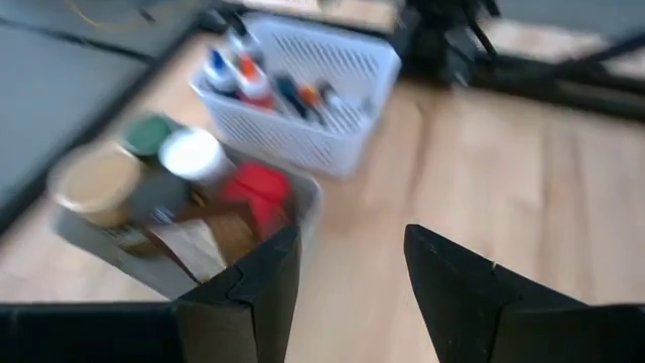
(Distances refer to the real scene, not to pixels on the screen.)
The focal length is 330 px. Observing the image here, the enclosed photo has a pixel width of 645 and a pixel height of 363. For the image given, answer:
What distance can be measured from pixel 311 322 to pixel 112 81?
6.607 ft

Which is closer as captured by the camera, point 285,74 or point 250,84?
point 250,84

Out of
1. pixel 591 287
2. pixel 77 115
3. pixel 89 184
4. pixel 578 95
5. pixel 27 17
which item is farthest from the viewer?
pixel 27 17

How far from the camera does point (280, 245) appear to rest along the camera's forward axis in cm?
8.8

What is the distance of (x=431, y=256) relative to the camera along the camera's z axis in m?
0.083

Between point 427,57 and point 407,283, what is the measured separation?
301 mm

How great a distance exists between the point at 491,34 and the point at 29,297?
0.680m

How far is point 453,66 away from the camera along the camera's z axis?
44.2 centimetres

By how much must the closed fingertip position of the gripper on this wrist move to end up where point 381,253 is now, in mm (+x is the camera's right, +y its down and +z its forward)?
(46, 50, 216)

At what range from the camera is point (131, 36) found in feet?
6.565

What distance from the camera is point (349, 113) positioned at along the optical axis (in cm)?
42.2

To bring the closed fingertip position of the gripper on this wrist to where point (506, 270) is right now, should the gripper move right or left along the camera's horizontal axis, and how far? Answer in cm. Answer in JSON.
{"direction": "right", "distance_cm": 2.9}

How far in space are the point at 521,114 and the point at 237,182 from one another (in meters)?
0.376

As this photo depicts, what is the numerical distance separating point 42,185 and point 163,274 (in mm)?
194

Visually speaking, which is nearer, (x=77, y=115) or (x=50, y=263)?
(x=50, y=263)

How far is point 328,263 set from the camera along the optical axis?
320mm

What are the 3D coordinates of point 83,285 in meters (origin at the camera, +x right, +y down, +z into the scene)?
(-0.234, 0.098, 0.313)

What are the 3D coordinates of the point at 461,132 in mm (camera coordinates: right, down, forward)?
(171, -65, 410)

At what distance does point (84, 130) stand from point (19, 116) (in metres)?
1.781

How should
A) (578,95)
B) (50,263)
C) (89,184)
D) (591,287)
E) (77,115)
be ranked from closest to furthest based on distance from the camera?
1. (89,184)
2. (591,287)
3. (50,263)
4. (578,95)
5. (77,115)

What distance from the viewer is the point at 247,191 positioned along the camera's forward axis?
0.267m

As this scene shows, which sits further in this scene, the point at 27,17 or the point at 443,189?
the point at 27,17

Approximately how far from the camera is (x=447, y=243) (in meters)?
0.087

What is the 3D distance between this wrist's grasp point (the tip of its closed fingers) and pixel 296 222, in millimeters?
196

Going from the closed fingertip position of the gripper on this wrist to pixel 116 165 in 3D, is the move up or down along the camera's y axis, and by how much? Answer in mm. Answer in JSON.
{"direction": "up", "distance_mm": 33}

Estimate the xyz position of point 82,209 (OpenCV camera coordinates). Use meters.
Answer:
(-0.172, 0.018, 0.229)

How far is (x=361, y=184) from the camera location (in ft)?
1.216
